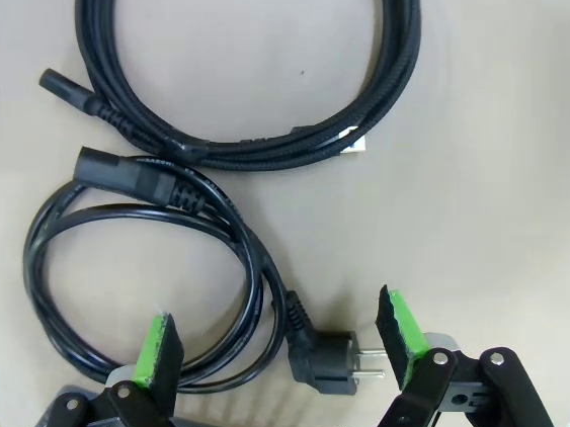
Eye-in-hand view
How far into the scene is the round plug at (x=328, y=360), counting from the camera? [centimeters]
18.2 centimeters.

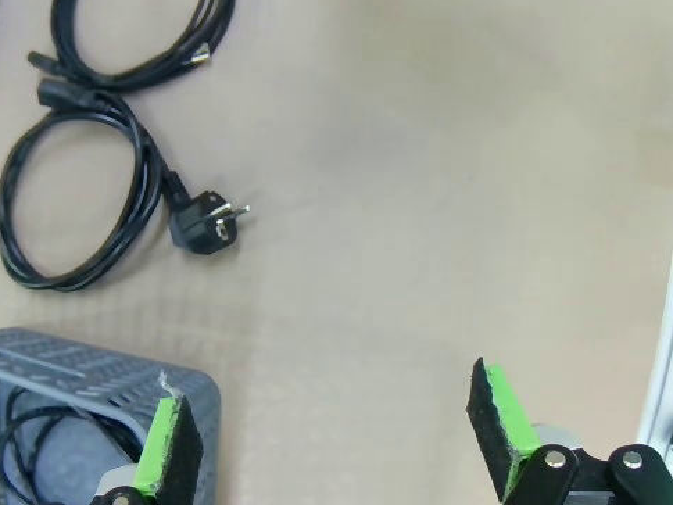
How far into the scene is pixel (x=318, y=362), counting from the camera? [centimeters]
32.4 centimeters.

